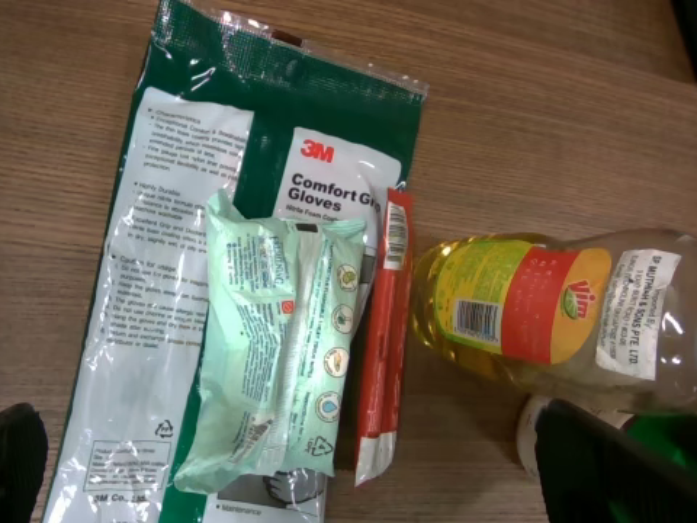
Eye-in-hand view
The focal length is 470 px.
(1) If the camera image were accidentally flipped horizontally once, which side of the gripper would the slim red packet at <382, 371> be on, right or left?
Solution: left
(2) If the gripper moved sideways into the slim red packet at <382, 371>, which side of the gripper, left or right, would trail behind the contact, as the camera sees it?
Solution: left
